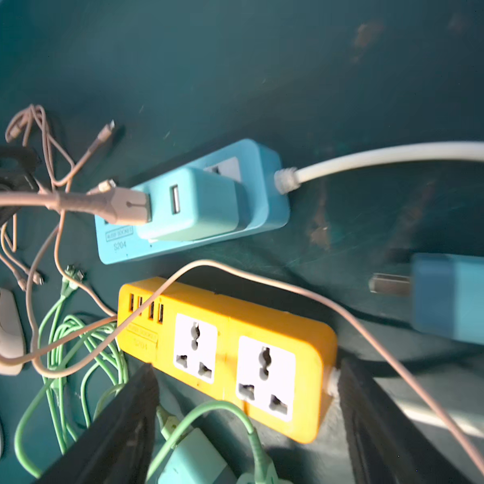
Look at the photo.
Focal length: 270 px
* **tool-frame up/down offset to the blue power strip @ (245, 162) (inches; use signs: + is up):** 2.0
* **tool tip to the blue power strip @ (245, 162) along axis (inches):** 3.5
